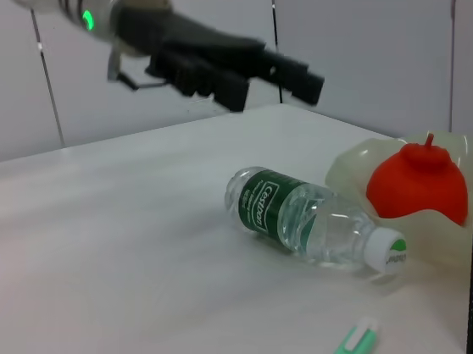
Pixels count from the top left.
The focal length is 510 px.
Tell me the distance from the viewpoint to the white cap.
A) 363 millimetres
B) 228 millimetres
A) 363 millimetres
How about the white cap, does it exceed 50 millimetres across?
A) No
B) Yes
A) No
